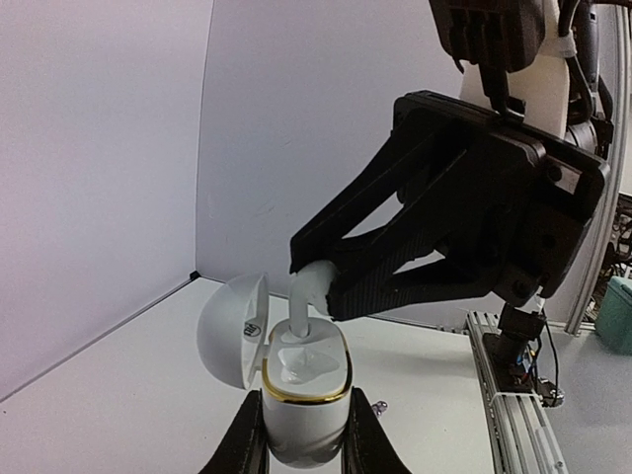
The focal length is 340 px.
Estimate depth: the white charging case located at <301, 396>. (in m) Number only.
0.065
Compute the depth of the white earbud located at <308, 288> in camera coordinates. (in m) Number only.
0.097
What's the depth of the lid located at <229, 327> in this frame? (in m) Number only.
0.086
